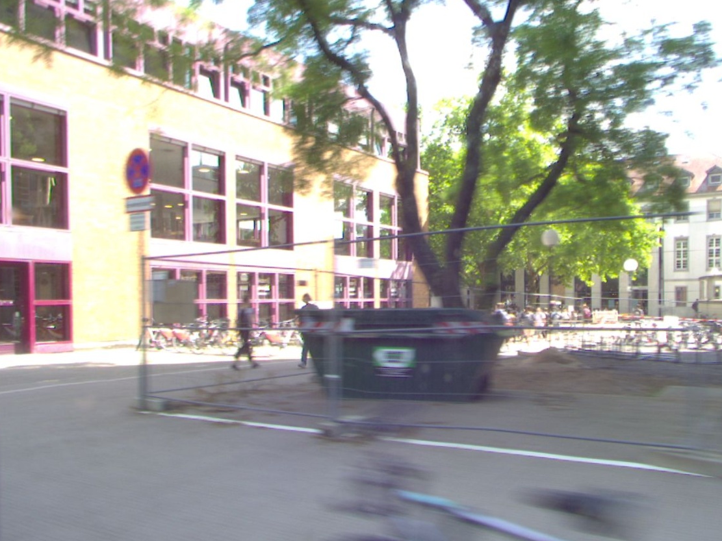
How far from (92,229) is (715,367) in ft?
67.1

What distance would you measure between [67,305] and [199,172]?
11.5 m

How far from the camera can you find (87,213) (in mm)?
21502

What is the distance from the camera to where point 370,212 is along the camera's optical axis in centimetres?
3553

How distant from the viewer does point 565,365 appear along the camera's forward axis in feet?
55.8

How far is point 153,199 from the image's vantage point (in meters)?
8.48

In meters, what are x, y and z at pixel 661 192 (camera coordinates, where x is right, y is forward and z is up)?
(8.36, 17.28, 2.07)

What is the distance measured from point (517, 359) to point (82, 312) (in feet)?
45.9

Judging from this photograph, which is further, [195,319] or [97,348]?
[97,348]

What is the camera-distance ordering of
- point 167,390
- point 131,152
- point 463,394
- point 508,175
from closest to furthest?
point 463,394 → point 131,152 → point 167,390 → point 508,175

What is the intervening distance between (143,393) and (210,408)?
2.31 m

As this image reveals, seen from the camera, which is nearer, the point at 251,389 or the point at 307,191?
the point at 251,389

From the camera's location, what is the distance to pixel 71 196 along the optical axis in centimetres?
2110

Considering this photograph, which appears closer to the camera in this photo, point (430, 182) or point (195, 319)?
point (195, 319)

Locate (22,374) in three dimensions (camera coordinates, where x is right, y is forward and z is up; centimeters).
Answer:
(-712, 1391, -213)

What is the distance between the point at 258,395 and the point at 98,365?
807cm

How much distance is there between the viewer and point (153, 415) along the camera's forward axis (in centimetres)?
801

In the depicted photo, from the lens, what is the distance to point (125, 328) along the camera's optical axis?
884 inches

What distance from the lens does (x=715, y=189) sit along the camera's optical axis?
6097 centimetres

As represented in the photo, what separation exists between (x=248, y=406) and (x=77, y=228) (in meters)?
15.0

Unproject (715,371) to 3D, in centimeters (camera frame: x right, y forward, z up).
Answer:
(1063, 1832, -291)

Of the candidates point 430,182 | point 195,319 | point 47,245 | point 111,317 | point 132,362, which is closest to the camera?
point 195,319

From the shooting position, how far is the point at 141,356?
18.5 meters
